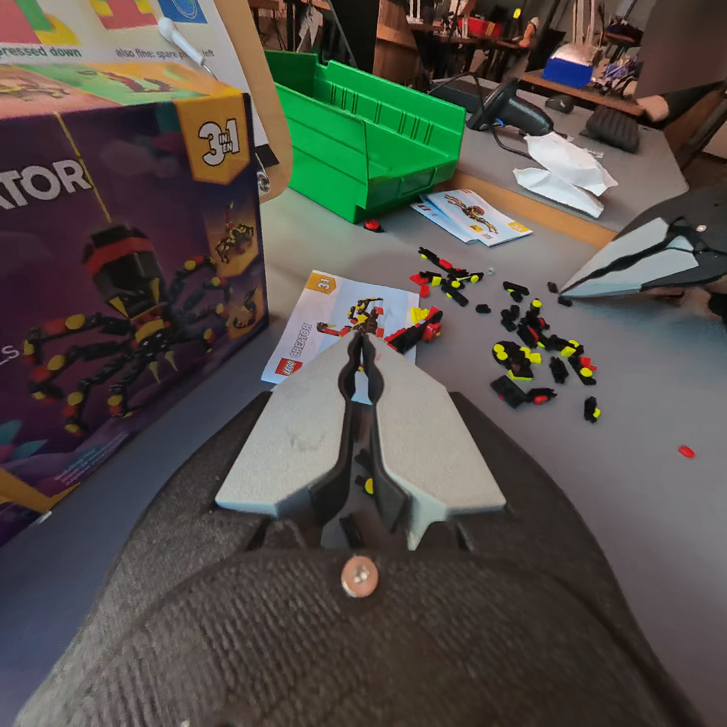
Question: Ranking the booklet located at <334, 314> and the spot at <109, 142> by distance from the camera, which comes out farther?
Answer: The booklet located at <334, 314>.

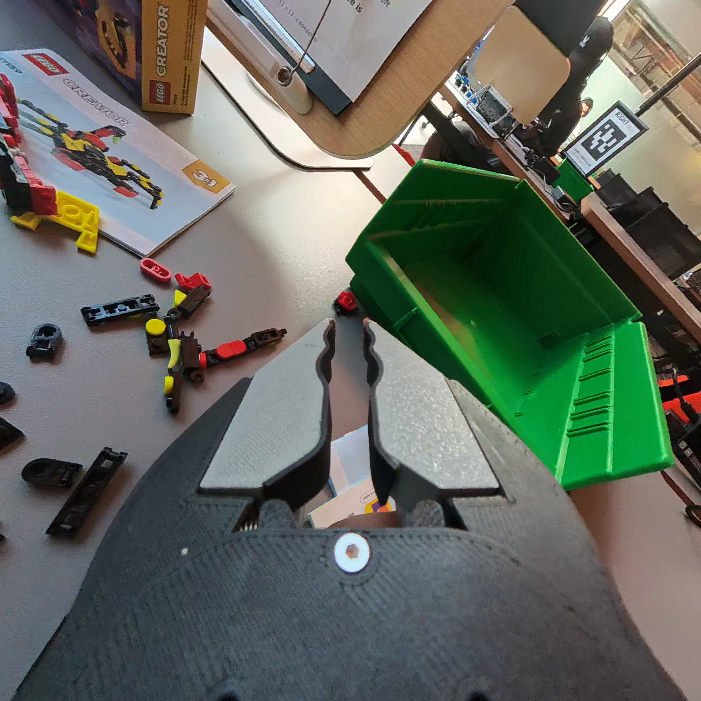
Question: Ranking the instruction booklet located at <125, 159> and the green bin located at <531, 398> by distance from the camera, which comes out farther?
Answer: The green bin.

